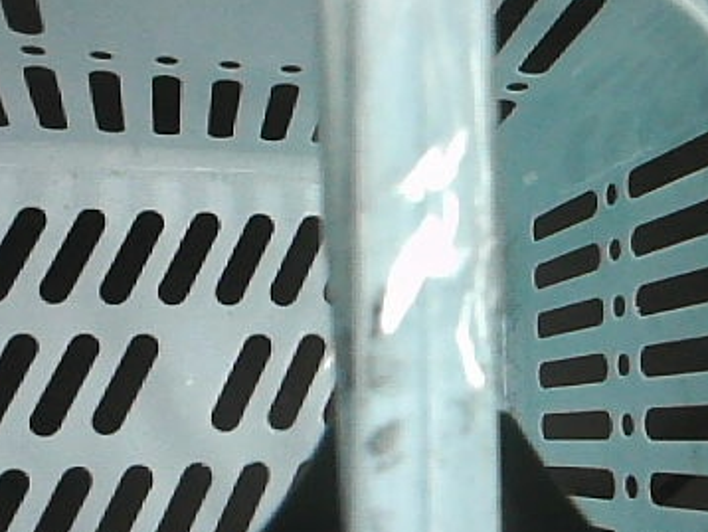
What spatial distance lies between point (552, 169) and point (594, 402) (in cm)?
7.1

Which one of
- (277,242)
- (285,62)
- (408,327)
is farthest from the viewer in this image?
(277,242)

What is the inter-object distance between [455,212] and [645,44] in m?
0.165

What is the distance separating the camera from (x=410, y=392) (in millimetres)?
80

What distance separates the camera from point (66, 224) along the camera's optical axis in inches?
12.60

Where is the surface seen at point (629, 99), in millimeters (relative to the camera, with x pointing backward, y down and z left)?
(-247, -43, -71)

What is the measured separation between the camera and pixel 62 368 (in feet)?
1.027

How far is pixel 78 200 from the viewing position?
1.053ft

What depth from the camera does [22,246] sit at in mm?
317

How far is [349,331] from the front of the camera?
8.1cm

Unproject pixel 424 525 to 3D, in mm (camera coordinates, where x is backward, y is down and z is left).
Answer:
(-78, 21, -6)

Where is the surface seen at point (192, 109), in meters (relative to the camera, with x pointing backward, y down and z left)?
(-0.293, -0.046, 0.048)

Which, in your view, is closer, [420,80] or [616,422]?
[420,80]

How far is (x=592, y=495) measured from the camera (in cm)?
28.4

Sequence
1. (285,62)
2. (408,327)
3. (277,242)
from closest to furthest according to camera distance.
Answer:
(408,327)
(285,62)
(277,242)

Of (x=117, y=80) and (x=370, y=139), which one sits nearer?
(x=370, y=139)

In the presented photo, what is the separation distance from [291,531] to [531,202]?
0.806 feet

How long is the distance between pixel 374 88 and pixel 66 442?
253 millimetres

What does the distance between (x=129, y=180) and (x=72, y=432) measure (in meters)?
0.081

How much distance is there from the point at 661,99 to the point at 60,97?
0.167 metres

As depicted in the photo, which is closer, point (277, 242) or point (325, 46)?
point (325, 46)

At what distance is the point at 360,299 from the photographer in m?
0.081

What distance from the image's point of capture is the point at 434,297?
0.266ft
